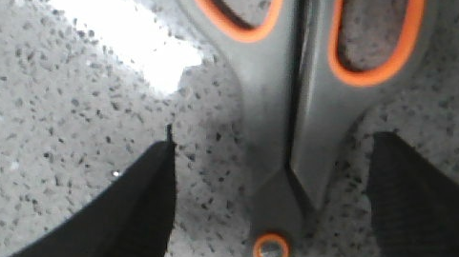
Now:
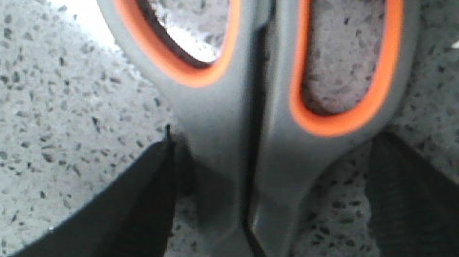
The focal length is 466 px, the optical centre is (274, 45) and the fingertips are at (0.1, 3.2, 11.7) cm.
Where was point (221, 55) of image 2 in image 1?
[270, 14]
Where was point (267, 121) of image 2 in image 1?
[308, 72]
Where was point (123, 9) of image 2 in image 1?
out of view
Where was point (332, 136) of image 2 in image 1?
[364, 86]
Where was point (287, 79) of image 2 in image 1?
[326, 36]
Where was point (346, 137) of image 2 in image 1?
[377, 87]
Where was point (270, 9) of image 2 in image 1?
out of view
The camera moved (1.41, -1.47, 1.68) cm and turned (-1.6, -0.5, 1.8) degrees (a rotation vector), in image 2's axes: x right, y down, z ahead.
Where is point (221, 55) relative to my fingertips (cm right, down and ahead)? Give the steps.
In image 1: (270, 14)
Lens distortion: small
Without the rotation = (270, 14) rotated by (1.6, 0.5, -1.8) degrees = (273, 1)
Disparity in y = 1 - 55 = -54 px
Pixels from centre = 1 - 45 = -44 px
Depth = (focal length × move down - pixels from centre × move ahead) / disparity = (466 × (-1.47) - (-44) × 1.68) / (-54) = (-685.02 - (-73.92)) / (-54) = -611.1 / (-54) = 11.3 cm
Right of the camera = (x - centre x) × depth / focal length = (221 - 274) × 11.3 / 466 = -1.3 cm
Down from the camera = (y - centre y) × depth / focal length = (55 - 45) × 11.3 / 466 = 0.2 cm
Offset = (right, down, depth) - fingertips = (-1.3, 0.2, 11.3) - (0.1, 3.2, 11.7) = (-1.4, -3.0, -0.4) cm
Between the fingers? no
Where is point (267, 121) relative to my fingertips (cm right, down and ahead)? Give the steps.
In image 1: (308, 72)
Lens distortion: small
Without the rotation = (308, 72) rotated by (1.6, 0.5, -1.8) degrees = (313, 58)
Disparity in y = 58 - 121 = -63 px
Pixels from centre = 58 - 45 = 13 px
Depth = (focal length × move down - pixels from centre × move ahead) / disparity = (466 × (-1.47) - 13 × 1.68) / (-63) = (-685.02 - 21.84) / (-63) = -706.86 / (-63) = 11.2 cm
Right of the camera = (x - centre x) × depth / focal length = (267 - 274) × 11.2 / 466 = -0.2 cm
Down from the camera = (y - centre y) × depth / focal length = (121 - 45) × 11.2 / 466 = 1.8 cm
Offset = (right, down, depth) - fingertips = (-0.2, 1.8, 11.2) - (0.1, 3.2, 11.7) = (-0.3, -1.4, -0.5) cm
Between the fingers? maybe
